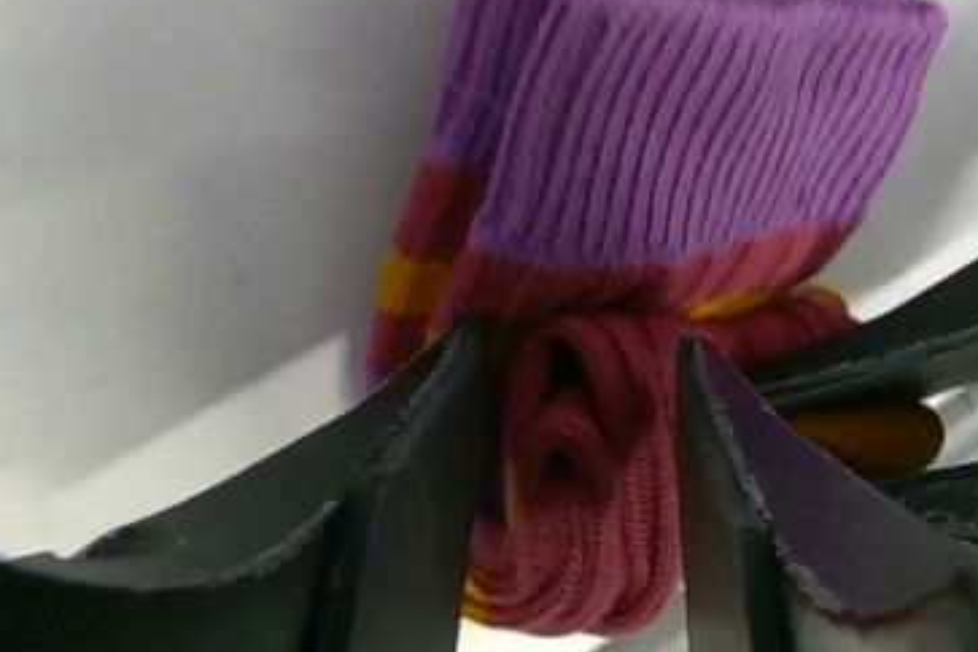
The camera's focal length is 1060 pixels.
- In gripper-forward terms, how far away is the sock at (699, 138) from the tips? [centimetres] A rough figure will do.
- Approx. 2 centimetres
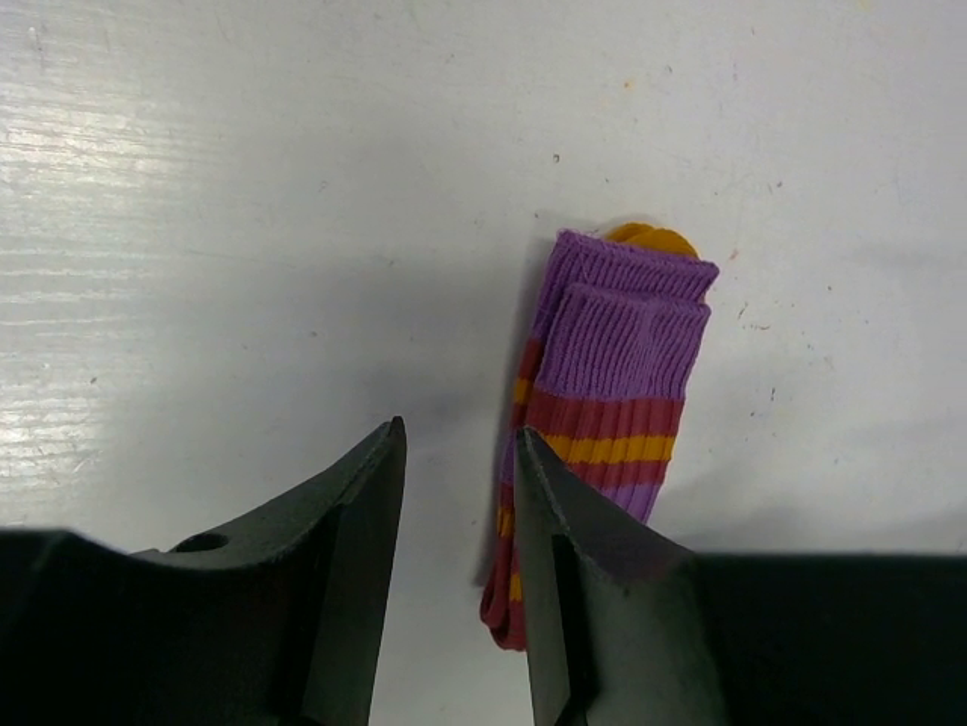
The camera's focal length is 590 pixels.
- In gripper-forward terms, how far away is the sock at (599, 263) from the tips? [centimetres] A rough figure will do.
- Approx. 8 centimetres
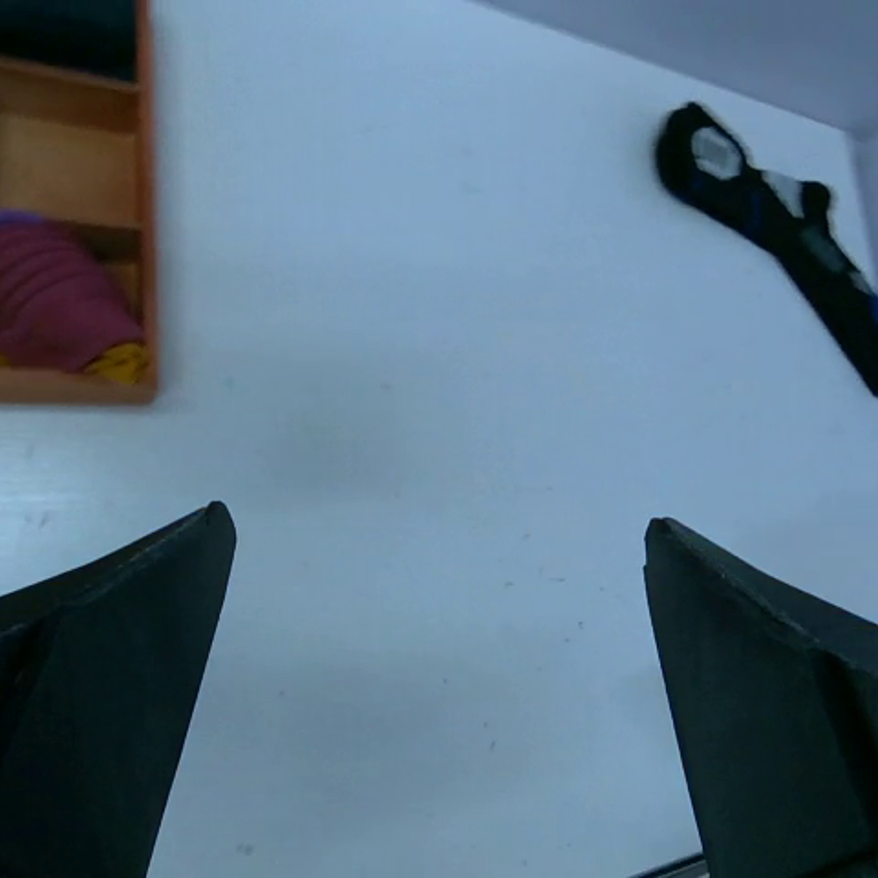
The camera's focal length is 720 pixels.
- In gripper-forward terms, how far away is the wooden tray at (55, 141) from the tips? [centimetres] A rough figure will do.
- Approx. 32 centimetres
